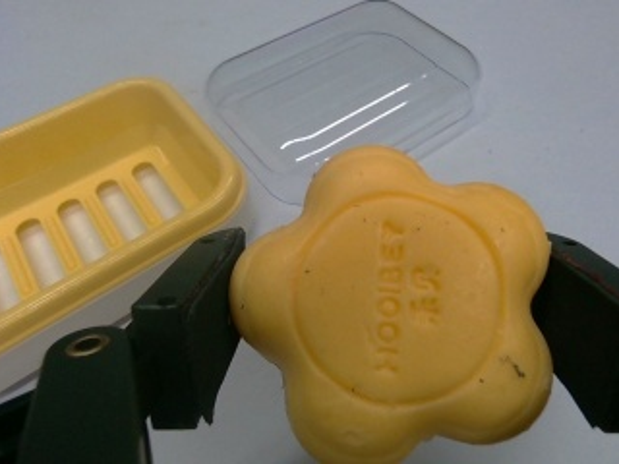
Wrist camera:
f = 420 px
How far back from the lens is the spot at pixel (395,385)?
6.6 centimetres.
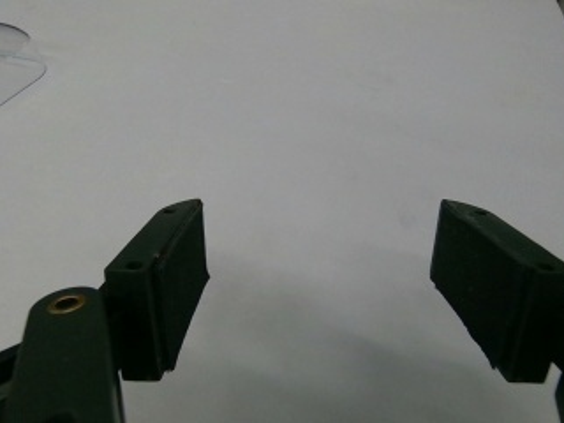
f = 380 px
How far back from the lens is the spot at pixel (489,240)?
7.9 centimetres.
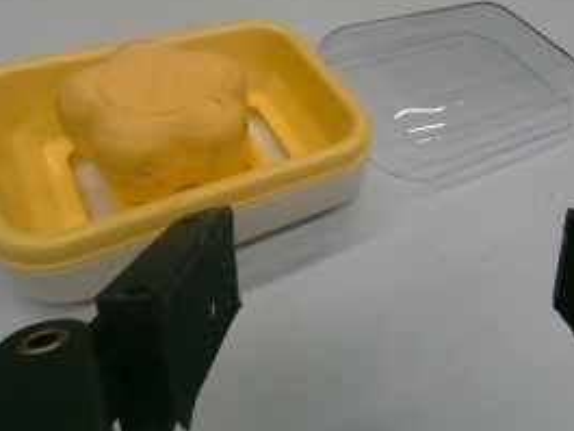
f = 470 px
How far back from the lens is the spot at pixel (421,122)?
22.8 centimetres.
